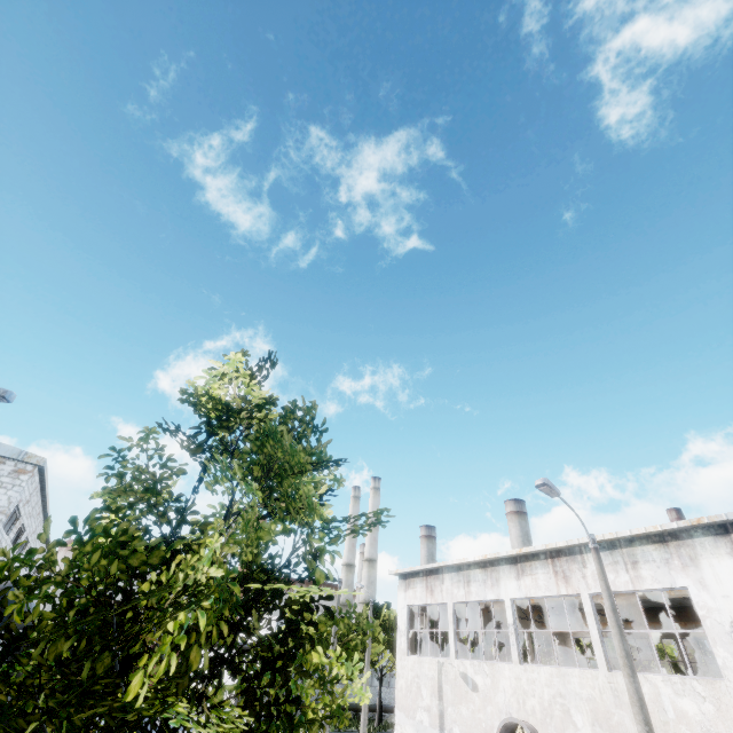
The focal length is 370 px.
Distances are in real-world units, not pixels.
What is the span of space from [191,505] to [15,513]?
72.8 feet

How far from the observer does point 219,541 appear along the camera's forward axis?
11.2ft

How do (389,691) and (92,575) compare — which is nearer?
(92,575)

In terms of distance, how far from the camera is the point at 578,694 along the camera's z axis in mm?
14773

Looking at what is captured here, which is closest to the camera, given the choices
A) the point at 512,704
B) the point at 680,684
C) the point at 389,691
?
the point at 680,684

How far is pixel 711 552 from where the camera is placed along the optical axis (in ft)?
43.6

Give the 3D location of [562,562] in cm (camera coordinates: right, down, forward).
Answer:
(929, 929, 1733)

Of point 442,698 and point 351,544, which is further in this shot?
point 351,544

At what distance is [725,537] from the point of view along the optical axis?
1316 cm

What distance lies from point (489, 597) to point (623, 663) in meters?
9.90

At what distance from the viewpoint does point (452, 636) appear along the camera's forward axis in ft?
67.2

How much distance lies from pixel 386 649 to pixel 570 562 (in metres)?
33.6

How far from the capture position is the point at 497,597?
63.3 feet

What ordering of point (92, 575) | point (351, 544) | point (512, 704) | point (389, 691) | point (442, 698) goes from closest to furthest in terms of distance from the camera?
point (92, 575) → point (512, 704) → point (442, 698) → point (389, 691) → point (351, 544)

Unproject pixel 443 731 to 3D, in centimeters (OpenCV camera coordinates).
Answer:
(395, 1862, 1870)

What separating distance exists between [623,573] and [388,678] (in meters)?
41.5

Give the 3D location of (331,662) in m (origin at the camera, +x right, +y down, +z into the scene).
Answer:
(-0.49, 4.14, 5.12)

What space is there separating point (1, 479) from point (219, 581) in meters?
20.8

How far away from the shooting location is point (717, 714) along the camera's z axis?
11.7 metres

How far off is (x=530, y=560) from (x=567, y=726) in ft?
19.8

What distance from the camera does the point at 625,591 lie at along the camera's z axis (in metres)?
15.0

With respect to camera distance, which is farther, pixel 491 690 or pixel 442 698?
pixel 442 698

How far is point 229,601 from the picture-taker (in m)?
3.81
